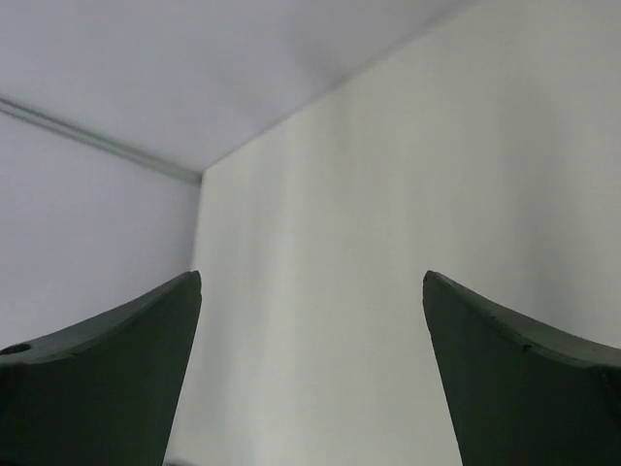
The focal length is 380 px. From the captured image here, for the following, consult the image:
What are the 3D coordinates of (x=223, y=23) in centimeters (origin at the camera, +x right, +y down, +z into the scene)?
(-14.4, -33.3, 59.2)

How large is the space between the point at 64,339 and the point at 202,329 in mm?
808

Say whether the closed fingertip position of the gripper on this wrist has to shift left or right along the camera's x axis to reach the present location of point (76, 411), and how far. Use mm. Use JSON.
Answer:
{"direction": "left", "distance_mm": 45}

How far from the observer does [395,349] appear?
0.502 m

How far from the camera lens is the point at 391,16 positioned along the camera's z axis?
0.573 metres

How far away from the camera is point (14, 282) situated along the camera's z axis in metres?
0.732

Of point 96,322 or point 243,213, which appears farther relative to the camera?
point 243,213

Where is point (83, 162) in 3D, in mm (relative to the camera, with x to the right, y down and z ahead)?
(-536, -169, 871)

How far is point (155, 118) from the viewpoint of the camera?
821mm

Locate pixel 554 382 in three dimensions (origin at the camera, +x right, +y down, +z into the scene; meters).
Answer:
(0.042, 0.026, 0.066)

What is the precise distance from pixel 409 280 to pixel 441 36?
14.84 inches

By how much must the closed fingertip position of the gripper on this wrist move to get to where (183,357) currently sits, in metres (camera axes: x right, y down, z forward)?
(-0.043, 0.025, -0.021)

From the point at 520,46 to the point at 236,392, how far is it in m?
0.713

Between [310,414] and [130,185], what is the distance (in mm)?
701

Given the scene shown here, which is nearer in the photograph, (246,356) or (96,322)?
(96,322)

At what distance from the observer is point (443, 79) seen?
554 mm

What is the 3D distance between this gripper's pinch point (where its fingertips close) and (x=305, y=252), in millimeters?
521

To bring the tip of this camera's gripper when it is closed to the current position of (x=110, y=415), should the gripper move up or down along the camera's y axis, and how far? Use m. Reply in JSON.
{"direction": "down", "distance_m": 0.023}

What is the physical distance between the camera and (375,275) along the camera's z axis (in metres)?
0.553

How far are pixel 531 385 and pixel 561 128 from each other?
44.8cm

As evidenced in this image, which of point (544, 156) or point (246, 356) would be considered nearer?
point (544, 156)

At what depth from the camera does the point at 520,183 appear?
0.440 meters

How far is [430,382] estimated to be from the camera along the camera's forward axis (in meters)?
0.456

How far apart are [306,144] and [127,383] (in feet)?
2.268

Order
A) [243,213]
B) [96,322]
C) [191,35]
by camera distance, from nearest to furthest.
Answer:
[96,322] → [191,35] → [243,213]

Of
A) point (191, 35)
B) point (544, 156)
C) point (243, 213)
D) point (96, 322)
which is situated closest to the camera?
point (96, 322)

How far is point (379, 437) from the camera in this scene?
1.590 ft
